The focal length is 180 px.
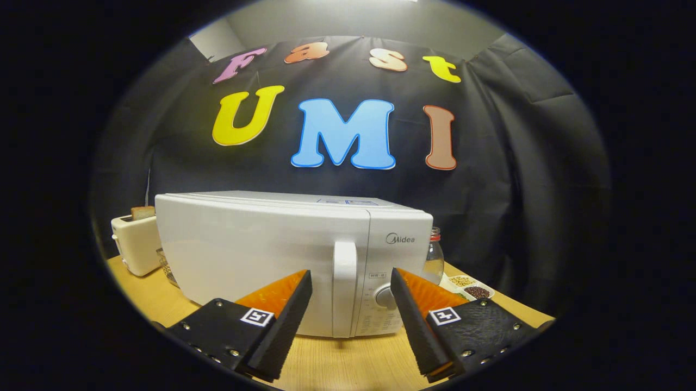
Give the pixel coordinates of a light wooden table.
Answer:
(337, 364)

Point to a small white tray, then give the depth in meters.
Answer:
(471, 286), 0.311 meters

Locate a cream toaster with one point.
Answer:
[136, 245]

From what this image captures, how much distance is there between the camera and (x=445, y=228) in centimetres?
55.9

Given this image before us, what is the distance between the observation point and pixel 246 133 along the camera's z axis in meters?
0.49

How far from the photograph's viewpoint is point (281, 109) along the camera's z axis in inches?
19.86

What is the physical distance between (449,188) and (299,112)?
0.60 m

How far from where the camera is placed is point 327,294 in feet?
0.55

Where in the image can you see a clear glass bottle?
(434, 258)

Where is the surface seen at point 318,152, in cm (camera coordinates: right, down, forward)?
(-10.3, -17.5, 51.5)

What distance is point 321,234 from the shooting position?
161mm

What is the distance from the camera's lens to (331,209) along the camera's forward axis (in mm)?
165

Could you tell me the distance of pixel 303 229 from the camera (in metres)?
0.16

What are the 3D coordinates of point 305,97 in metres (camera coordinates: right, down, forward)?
(-0.166, -0.427, 0.510)

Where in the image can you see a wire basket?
[167,267]

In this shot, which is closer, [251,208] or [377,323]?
[251,208]

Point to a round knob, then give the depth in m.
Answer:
(385, 296), 0.171 m

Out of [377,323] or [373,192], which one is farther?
[373,192]

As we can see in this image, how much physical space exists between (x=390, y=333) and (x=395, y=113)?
674mm

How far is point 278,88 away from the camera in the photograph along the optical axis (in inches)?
19.73

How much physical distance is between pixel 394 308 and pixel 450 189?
1.705 feet

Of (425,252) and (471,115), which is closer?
(425,252)

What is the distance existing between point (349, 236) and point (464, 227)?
0.58 meters
